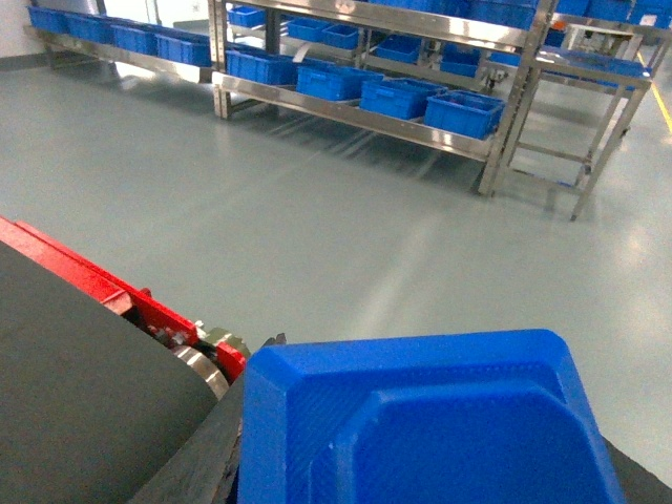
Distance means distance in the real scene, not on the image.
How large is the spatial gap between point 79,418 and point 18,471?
50mm

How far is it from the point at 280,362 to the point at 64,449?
344 millimetres

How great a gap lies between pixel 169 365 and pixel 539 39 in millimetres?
2301

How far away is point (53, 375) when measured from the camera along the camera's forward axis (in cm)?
36.2

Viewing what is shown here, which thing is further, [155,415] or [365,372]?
[155,415]

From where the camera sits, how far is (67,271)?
483mm

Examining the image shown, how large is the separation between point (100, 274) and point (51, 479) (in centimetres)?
24.8

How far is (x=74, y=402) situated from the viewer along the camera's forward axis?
34.8 cm

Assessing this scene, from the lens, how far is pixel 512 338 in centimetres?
6.6

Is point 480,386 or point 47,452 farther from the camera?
point 47,452

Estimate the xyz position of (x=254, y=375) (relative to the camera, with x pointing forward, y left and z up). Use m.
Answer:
(0.068, 0.014, -0.018)

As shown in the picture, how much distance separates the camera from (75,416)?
337mm

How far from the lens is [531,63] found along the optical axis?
7.015 ft

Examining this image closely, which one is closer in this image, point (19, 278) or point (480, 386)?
point (480, 386)

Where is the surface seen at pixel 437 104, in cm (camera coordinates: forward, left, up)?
(234.7, -52.1, 87.9)

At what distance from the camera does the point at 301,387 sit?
6.1 cm

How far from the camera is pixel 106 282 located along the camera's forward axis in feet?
1.55

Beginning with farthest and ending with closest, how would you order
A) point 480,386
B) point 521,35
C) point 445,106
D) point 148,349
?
point 445,106, point 521,35, point 148,349, point 480,386

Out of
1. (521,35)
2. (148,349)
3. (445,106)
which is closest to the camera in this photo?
(148,349)

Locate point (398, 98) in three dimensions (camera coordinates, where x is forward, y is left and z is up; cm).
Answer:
(245.6, -32.0, 95.6)

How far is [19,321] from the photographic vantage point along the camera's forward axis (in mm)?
392

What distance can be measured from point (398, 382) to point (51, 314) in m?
0.45

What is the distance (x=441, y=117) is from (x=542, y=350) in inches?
98.68
